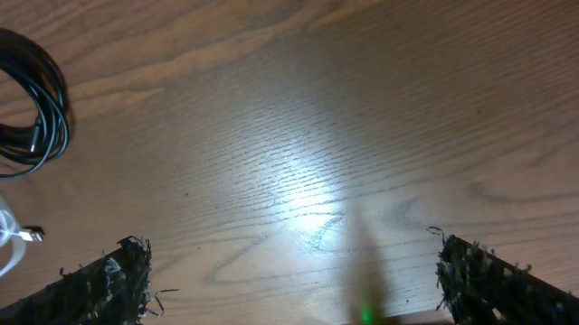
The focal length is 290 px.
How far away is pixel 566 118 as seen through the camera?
0.243m

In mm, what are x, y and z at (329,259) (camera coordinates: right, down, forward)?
(48, 111, 331)

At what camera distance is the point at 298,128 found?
26.6 cm

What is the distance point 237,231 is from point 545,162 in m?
0.303

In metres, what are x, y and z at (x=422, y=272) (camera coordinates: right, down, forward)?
(0.152, 0.125, 0.328)

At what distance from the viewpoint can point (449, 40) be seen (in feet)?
0.739

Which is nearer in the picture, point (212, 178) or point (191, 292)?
point (212, 178)

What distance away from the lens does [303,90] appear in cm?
25.2

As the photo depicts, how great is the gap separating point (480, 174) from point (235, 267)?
0.912 feet

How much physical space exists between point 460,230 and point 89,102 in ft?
1.269

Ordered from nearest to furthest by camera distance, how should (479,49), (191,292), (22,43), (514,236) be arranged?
(479,49)
(22,43)
(514,236)
(191,292)

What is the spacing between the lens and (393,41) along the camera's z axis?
0.752 feet

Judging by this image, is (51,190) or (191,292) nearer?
(51,190)

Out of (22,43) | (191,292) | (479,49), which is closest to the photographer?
(479,49)

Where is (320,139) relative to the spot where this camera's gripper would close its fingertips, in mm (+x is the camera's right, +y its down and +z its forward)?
(31, -55, 175)

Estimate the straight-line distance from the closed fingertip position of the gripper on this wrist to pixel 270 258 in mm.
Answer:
255

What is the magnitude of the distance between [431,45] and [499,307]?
0.211 meters

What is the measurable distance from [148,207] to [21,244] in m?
0.191

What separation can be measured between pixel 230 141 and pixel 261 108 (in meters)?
0.044

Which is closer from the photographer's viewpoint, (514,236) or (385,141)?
(385,141)

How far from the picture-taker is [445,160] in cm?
26.8

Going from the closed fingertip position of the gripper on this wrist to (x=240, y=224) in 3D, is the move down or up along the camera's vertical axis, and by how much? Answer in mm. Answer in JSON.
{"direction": "down", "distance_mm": 34}

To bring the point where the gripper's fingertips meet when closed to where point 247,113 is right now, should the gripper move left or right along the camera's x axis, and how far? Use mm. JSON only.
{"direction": "left", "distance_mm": 35}

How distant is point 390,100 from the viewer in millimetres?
249

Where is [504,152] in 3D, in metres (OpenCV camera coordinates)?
(0.194, -0.008, 0.260)

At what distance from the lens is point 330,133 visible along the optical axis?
0.266m

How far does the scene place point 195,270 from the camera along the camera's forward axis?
356mm
